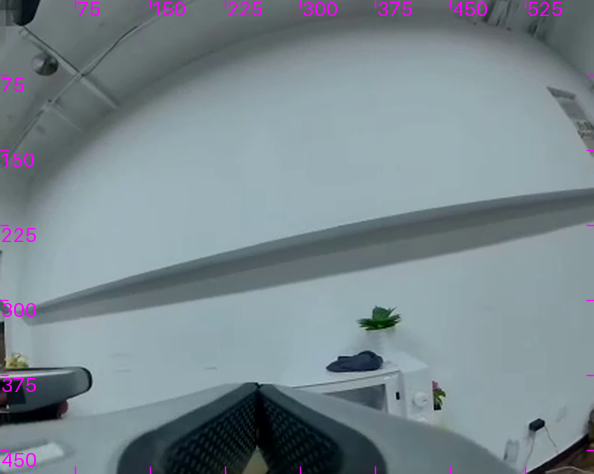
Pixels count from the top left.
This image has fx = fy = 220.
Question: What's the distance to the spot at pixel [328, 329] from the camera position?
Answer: Around 85.4 centimetres

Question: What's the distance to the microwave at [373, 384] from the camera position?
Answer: Around 50.8 centimetres

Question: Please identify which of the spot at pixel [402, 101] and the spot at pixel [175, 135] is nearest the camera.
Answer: The spot at pixel [402, 101]

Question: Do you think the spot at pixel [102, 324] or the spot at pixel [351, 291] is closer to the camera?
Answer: The spot at pixel [351, 291]

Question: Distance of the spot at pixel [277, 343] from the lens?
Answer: Around 86.2 centimetres

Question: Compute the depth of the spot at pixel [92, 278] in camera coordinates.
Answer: Around 98.3 centimetres

